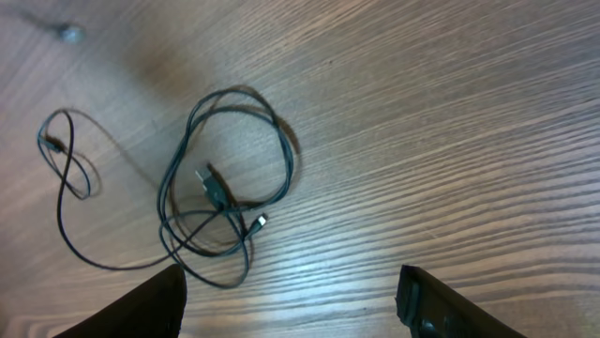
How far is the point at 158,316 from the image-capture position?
76 mm

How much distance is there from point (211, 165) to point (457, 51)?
24.1 cm

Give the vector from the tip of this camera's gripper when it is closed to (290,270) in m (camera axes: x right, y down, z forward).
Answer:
(-0.007, 0.076, 0.233)

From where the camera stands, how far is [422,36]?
216mm

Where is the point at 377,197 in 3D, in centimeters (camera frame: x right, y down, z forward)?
(7.0, 2.6, 26.7)

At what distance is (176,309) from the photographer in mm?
87

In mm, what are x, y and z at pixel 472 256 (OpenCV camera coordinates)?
(149, 75, 256)

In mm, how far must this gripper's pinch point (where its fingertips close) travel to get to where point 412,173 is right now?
185

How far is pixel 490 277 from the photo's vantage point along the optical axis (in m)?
0.257

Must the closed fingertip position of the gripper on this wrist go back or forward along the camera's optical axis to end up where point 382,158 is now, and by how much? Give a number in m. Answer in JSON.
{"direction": "forward", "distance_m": 0.160}

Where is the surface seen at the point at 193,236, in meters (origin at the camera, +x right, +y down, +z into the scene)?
(-0.123, 0.080, 0.359)

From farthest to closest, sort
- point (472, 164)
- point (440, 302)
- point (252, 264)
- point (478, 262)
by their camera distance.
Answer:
point (252, 264) → point (478, 262) → point (472, 164) → point (440, 302)

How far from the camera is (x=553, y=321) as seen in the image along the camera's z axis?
252mm

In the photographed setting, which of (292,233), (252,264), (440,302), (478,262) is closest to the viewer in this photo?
(440,302)

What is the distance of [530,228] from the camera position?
23.4cm

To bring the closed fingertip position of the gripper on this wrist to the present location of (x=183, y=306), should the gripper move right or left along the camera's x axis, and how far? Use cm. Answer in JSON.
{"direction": "left", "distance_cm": 3.5}

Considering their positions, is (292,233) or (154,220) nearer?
(292,233)

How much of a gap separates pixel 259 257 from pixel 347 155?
0.157 meters

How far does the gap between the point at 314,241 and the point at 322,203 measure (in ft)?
0.147

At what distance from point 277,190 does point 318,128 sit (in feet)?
0.246

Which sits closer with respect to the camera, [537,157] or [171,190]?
[537,157]

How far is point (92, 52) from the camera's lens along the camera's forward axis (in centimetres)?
32.1

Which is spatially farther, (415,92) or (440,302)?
(415,92)

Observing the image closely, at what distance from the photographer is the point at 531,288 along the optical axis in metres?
0.249

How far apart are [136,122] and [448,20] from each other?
31.1 centimetres

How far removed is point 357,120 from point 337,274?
0.520 feet

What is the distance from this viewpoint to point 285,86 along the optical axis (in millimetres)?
262
